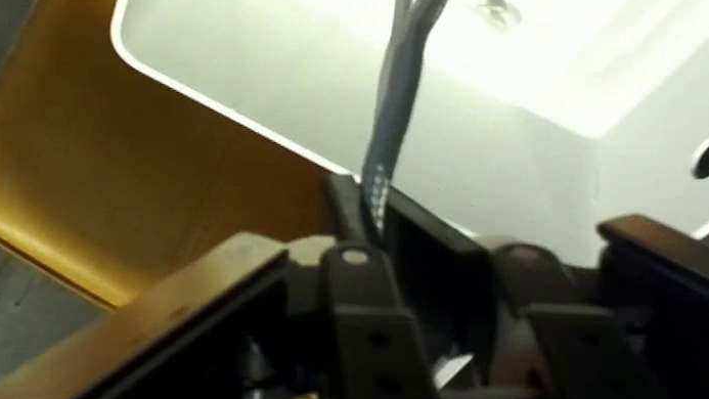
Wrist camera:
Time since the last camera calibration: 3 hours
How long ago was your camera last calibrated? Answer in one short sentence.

My camera was last calibrated 3 hours ago.

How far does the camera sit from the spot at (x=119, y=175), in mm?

About 525 mm

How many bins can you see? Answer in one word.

One

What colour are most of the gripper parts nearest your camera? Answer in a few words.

Mostly black

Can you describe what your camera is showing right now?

Dark gripper parts fill the bottom of a slightly blurry view, with a grey cord-like strand rising from them in front of a white bin and a golden-brown surface on the left.

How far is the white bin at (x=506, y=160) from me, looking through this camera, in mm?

About 592 mm

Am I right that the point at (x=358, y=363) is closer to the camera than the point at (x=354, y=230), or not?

Yes

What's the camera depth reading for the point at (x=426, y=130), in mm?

About 578 mm

